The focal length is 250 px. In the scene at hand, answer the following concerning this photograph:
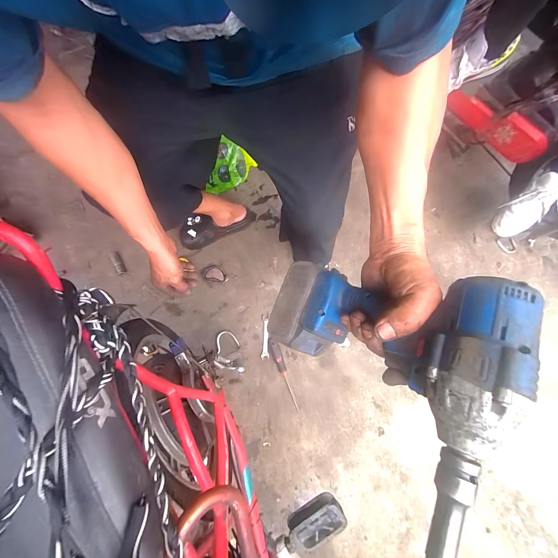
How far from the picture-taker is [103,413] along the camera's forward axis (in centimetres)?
23.5

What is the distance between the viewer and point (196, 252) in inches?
34.68

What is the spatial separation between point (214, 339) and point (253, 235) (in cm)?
38.1

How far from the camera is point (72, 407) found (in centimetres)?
21.7

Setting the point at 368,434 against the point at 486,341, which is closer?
the point at 486,341

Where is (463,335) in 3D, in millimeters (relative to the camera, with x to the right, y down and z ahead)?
(130, 39, 178)

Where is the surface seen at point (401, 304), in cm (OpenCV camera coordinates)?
(10.3, 2.2, 21.3)

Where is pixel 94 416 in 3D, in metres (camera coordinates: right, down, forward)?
(-0.168, 0.125, 0.230)

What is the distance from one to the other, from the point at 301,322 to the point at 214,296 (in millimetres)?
602

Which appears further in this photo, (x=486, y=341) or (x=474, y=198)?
(x=474, y=198)

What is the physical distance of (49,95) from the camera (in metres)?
0.261

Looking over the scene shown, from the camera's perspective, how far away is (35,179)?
88.8cm

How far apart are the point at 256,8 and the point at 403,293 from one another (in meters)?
0.280

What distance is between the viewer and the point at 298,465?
2.500 ft

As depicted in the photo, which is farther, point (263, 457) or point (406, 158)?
point (263, 457)

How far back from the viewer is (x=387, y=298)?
24.2 centimetres

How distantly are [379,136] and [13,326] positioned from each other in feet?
1.233

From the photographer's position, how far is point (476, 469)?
0.539ft

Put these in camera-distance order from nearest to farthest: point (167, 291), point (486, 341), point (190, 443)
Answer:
point (486, 341) < point (190, 443) < point (167, 291)

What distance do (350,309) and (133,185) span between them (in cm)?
35.1

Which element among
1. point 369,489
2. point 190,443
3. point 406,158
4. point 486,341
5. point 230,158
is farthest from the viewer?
point 230,158

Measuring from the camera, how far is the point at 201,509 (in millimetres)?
251

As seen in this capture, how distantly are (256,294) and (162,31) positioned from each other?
0.690m
